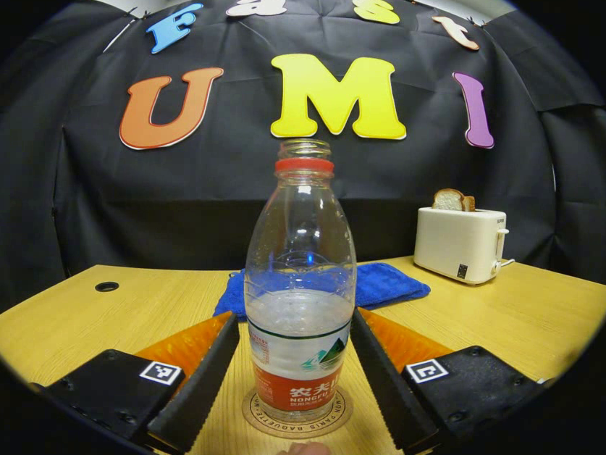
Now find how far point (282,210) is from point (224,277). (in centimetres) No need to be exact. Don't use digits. Thirty-nine centimetres.
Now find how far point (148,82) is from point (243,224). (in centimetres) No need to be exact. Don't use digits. Fifty-seven centimetres.
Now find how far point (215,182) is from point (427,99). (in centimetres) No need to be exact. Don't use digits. Sixty-two centimetres.
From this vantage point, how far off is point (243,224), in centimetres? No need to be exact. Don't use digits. Forty-eight centimetres.
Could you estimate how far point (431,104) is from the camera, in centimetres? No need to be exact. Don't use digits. Forty-nine centimetres.
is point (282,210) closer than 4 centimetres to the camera No.
